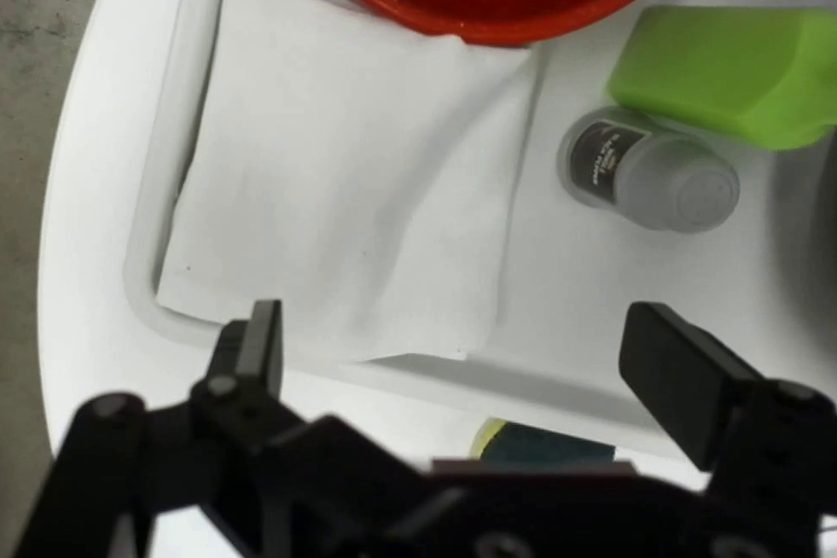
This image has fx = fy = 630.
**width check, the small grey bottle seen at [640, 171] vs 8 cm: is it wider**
No.

